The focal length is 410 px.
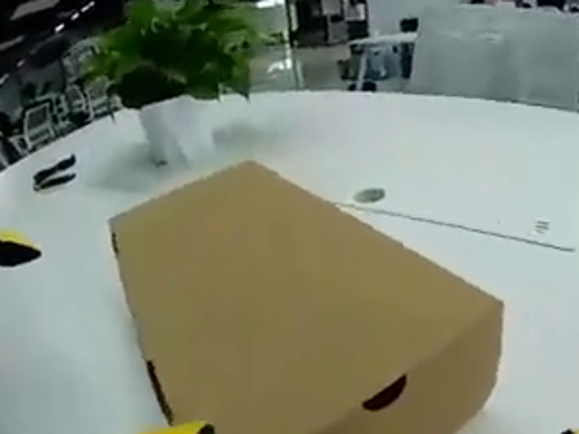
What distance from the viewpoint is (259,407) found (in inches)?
5.79

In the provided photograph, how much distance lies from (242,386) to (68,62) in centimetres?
666.2

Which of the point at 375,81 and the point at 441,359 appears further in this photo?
the point at 375,81

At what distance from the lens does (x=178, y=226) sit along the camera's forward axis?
308 mm

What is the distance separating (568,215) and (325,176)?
33.1 cm

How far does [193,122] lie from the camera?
0.764 metres

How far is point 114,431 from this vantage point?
0.253 m

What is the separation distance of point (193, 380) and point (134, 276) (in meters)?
0.113

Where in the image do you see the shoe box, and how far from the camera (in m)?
[298,330], 0.183 m

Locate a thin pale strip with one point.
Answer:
(468, 224)

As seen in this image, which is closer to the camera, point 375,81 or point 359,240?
point 359,240

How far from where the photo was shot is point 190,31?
660 mm

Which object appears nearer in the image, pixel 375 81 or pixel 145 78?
pixel 145 78

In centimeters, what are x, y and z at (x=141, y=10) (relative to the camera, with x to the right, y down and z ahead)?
(-27.7, -36.4, 62.3)

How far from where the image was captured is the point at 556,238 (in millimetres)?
349

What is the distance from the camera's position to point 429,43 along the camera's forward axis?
3.292 feet

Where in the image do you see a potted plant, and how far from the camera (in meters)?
(178, 70), 0.672 meters

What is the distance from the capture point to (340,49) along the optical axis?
17.544ft

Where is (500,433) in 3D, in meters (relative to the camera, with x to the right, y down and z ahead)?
(0.122, 0.130, 0.194)

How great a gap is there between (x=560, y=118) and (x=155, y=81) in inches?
31.89
